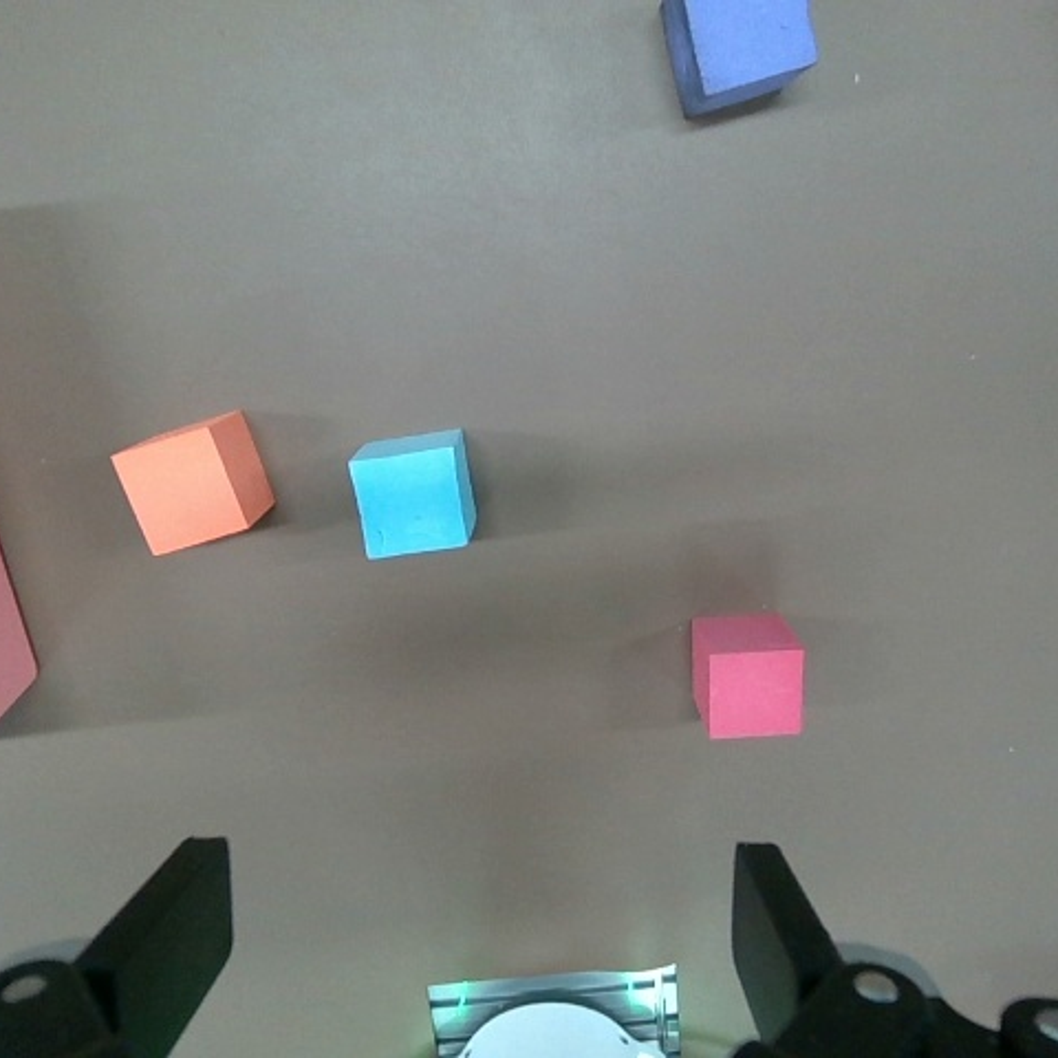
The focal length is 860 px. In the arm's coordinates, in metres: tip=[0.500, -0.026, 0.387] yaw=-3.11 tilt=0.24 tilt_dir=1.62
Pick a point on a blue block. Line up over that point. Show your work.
Blue block: at (413, 490)
Going straight down, the gripper lands at: (520, 437)
Offset right in the picture ~ -0.060 m
Offset up in the picture ~ -0.016 m
Picture right, in the arm's axes = (cos(yaw), sin(yaw)) = (cos(-3.11), sin(-3.11)) = (-1.000, -0.032)
Picture up, in the arm's axes = (-sin(yaw), cos(yaw)) = (0.032, -1.000)
Move = offset right * picture right + offset up * picture up = -0.060 * (-1.000, -0.032) + (-0.016) * (0.032, -1.000) = (0.059, 0.018) m
Goal = tip + move = (0.500, -0.026) + (0.059, 0.018) = (0.559, -0.008) m
Length of the move = sqrt(0.059**2 + 0.018**2) = 0.062 m
Lined up before moving (within 0.02 m)? 0.062 >= 0.02, so no
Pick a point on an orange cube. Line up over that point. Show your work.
Orange cube: at (197, 483)
Going straight down, the gripper lands at: (520, 437)
Offset right in the picture ~ -0.181 m
Offset up in the picture ~ -0.009 m
Picture right, in the arm's axes = (cos(yaw), sin(yaw)) = (cos(-3.11), sin(-3.11)) = (-1.000, -0.032)
Picture up, in the arm's axes = (-sin(yaw), cos(yaw)) = (0.032, -1.000)
Move = offset right * picture right + offset up * picture up = -0.181 * (-1.000, -0.032) + (-0.009) * (0.032, -1.000) = (0.181, 0.015) m
Goal = tip + move = (0.500, -0.026) + (0.181, 0.015) = (0.681, -0.011) m
Length of the move = sqrt(0.181**2 + 0.015**2) = 0.182 m
Lined up before moving (within 0.02 m)? 0.182 >= 0.02, so no
